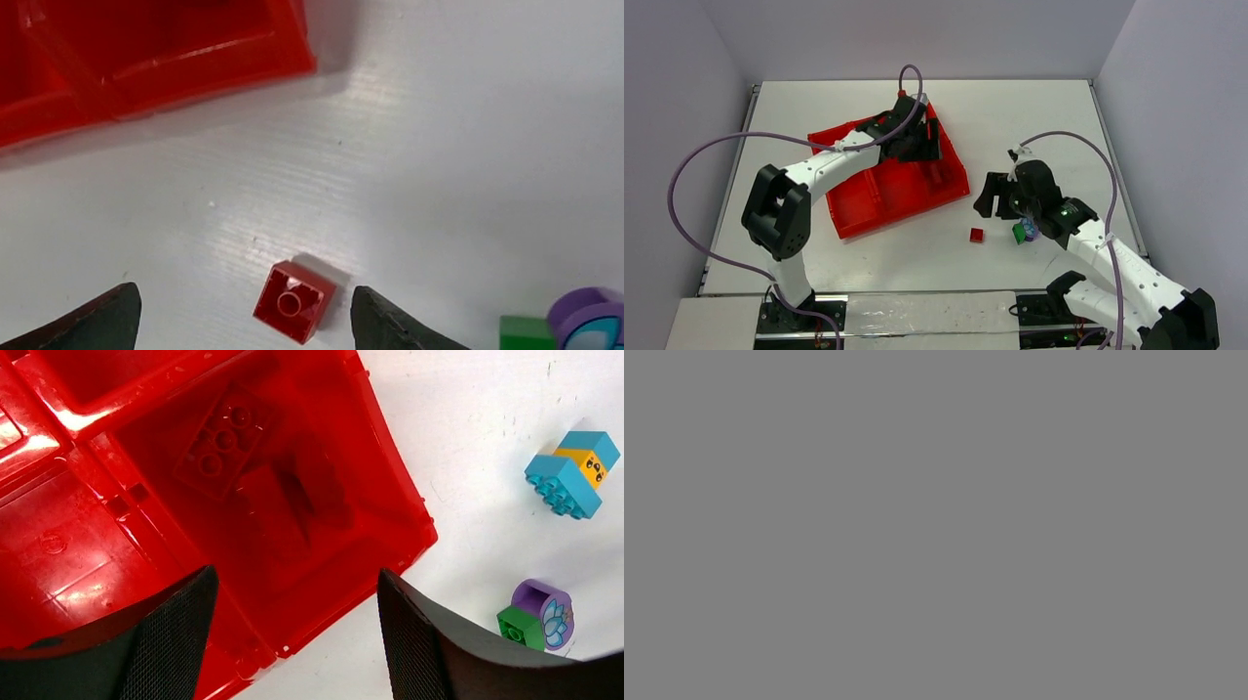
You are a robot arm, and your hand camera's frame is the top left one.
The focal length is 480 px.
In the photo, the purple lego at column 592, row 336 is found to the right of the gripper.
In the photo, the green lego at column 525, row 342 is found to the right of the gripper.
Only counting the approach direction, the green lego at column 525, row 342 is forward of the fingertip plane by two centimetres.
